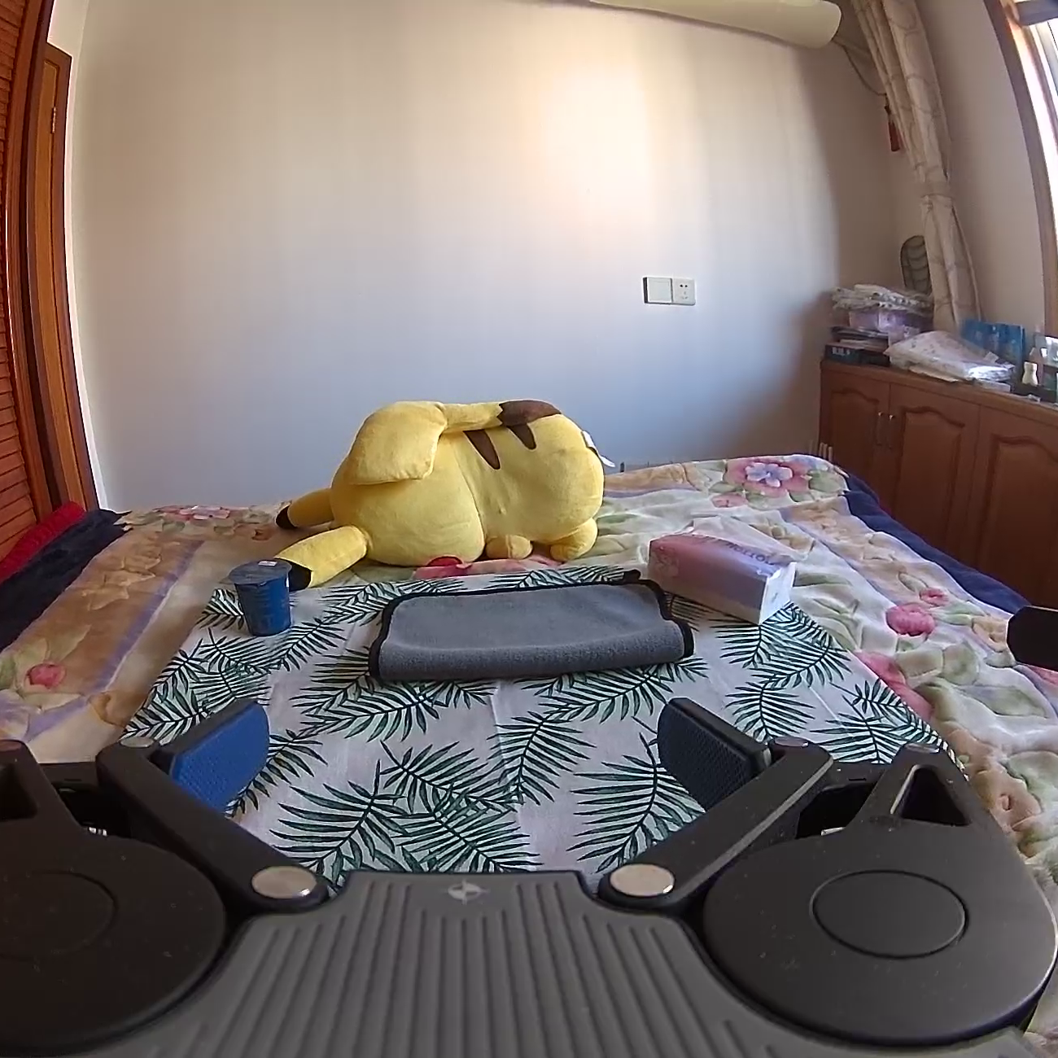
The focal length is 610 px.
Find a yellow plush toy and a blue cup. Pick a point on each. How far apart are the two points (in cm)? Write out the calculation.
Yellow plush toy: at (462, 501), depth ≈ 79.0 cm
Blue cup: at (263, 599), depth ≈ 58.7 cm
Offset across the image ≈ 23.1 cm
Depth offset = 79.0 - 58.7 = 20.3 cm
Total distance = sqrt(offset across the image^2 + depth offset^2) = sqrt(23.1^2 + 20.3^2) = 30.8 cm
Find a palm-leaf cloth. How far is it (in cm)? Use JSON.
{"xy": [430, 782], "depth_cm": 39.4}
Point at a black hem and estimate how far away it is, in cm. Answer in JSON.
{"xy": [376, 649], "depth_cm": 52.4}
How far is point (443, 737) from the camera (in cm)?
44.0
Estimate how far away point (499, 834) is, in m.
0.342
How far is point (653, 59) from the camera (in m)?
1.342
